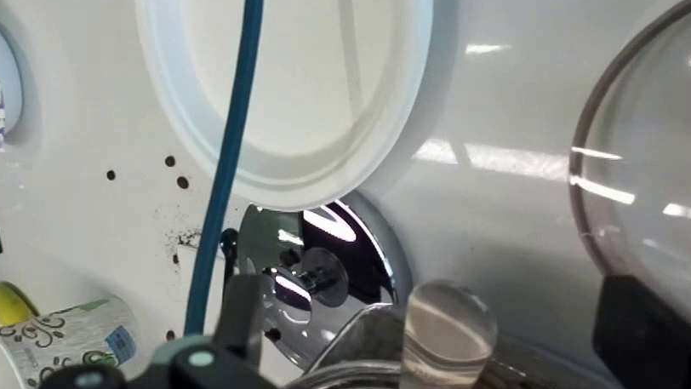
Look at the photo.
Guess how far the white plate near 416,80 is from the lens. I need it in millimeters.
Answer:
297 mm or so.
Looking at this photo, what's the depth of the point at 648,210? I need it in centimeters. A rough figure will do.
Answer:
I'd say 25 cm.
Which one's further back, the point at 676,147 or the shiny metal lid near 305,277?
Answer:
Looks like the shiny metal lid near 305,277.
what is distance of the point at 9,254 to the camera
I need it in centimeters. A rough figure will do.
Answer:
Estimated at 71 cm.
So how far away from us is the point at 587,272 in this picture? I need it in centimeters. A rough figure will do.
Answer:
Roughly 28 cm from the viewpoint.
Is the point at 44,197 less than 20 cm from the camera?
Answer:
No.
